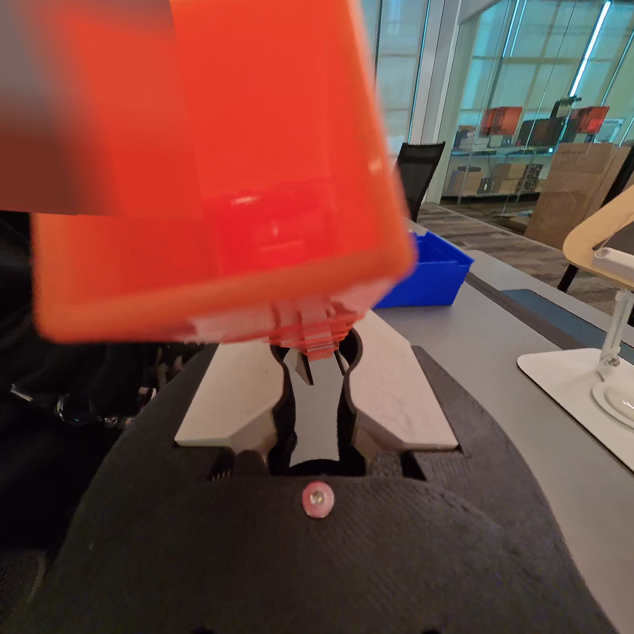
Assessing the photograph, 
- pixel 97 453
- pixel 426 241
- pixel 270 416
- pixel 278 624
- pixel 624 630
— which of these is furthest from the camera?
pixel 426 241

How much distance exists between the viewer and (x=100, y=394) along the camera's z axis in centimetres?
26.2

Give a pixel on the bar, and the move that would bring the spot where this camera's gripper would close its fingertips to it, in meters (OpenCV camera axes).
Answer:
(240, 171), offset (-0.017, -0.015, -0.097)

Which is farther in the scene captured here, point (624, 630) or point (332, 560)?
point (624, 630)

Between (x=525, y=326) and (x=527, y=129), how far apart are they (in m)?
5.716

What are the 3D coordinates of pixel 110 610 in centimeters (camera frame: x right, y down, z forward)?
(-2.9, 4.1, 3.8)

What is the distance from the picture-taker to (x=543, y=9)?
388.4 centimetres

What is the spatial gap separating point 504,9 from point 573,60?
1.394m

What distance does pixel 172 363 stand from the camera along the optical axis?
0.437m

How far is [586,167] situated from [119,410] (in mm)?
3798

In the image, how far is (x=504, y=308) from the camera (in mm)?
550

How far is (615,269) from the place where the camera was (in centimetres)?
30.2

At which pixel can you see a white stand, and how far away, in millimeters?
[583, 377], 380 millimeters

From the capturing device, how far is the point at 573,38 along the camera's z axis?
4030 millimetres

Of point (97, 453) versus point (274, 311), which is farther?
point (97, 453)

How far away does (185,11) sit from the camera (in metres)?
0.043

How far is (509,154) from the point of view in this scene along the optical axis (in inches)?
174.80

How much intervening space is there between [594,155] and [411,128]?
2.981 meters

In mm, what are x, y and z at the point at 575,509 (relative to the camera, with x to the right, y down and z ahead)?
(241, 179, 248)

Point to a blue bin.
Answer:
(429, 281)
